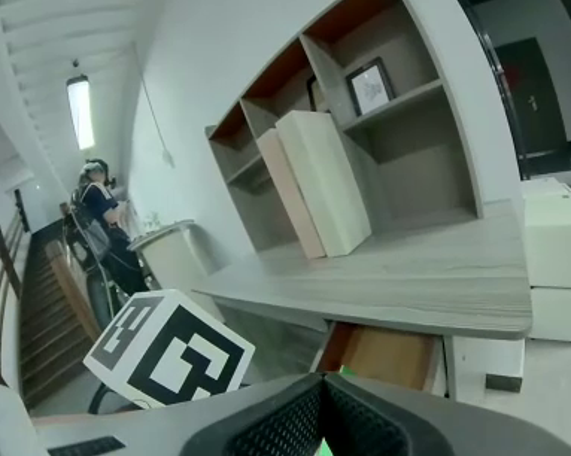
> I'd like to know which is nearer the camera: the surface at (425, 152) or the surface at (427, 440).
The surface at (427, 440).
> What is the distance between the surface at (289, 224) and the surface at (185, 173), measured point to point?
Around 96.1 cm.
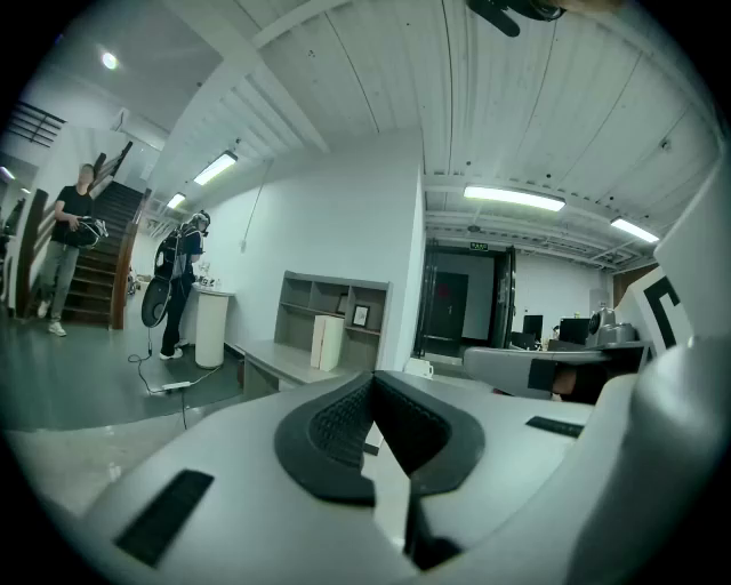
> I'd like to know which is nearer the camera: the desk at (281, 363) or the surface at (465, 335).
The desk at (281, 363).
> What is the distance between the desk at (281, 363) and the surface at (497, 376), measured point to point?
Around 103.7 cm.
